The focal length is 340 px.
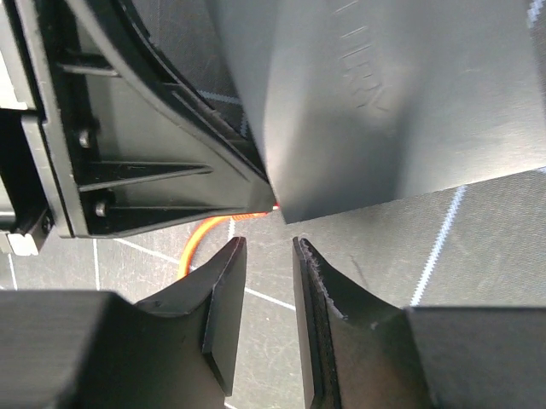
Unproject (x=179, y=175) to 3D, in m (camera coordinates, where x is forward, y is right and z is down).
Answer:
(0.127, -0.036, -0.011)

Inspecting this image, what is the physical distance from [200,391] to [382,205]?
11.5 centimetres

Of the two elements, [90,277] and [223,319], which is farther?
[90,277]

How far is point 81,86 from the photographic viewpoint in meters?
0.103

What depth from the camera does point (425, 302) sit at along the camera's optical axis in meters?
0.163

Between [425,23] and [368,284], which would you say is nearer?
[425,23]

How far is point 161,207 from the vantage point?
13.9 centimetres

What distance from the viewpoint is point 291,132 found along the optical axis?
0.134m

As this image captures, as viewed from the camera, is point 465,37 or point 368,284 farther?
point 368,284

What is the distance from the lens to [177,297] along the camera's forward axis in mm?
76

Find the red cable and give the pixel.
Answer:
(189, 246)

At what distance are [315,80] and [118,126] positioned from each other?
0.072m

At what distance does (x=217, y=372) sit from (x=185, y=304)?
0.020m

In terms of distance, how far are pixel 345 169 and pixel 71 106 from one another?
9.6 centimetres

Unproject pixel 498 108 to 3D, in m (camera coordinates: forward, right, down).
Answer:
(0.106, 0.072, -0.031)

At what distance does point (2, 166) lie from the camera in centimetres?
9.6

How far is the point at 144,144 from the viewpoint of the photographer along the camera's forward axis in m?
0.121

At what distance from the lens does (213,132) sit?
4.92 inches
